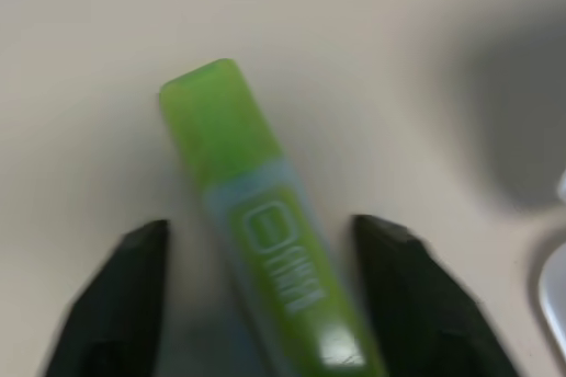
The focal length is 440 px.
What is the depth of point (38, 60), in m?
0.128
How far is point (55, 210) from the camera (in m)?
0.123
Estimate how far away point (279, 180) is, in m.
0.115
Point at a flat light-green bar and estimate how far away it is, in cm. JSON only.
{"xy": [242, 173], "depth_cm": 11.6}
